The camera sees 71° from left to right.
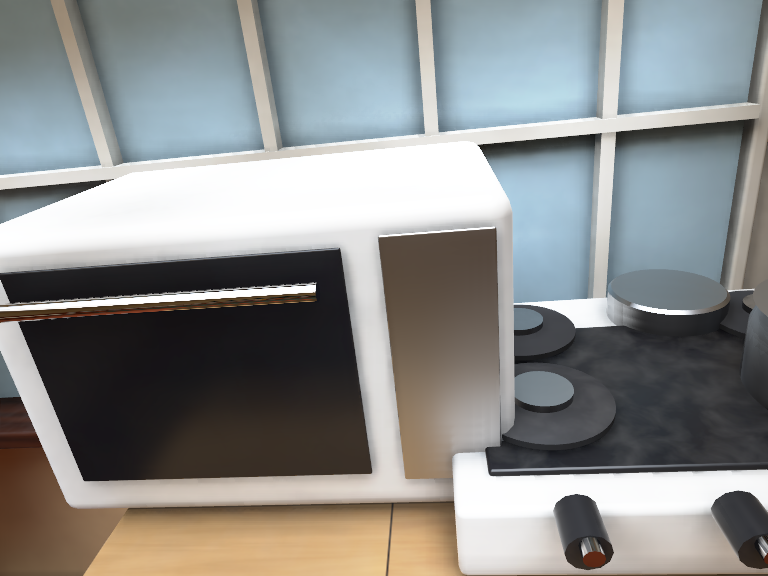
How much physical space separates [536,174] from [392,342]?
0.645m

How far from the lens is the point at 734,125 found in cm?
101.8

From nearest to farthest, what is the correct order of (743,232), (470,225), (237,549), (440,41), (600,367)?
1. (470,225)
2. (237,549)
3. (600,367)
4. (440,41)
5. (743,232)

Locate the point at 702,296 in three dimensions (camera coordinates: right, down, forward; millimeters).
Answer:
(504, 13, 844)

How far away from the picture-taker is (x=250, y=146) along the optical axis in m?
1.105

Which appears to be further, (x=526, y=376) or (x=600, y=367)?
(x=600, y=367)

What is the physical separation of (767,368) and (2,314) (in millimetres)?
861

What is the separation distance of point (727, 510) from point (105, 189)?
0.875m

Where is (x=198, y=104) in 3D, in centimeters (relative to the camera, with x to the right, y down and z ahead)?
(-37.5, -37.1, 108.0)

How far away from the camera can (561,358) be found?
0.799 m

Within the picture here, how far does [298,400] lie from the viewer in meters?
0.632

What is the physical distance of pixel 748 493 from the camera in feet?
1.666

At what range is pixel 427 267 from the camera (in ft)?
1.815

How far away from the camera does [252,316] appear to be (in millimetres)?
592

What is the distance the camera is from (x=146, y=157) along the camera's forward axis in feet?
3.713

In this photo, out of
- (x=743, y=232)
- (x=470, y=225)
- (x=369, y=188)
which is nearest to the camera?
(x=470, y=225)

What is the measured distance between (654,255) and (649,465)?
669 millimetres

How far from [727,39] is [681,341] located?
1.892 feet

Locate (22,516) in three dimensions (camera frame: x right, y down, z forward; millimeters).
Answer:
(-1128, 713, 1667)

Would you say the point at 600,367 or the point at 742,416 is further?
the point at 600,367

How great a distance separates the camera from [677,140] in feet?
3.402

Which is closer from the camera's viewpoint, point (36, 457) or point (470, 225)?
point (470, 225)

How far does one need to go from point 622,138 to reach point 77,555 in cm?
197.4
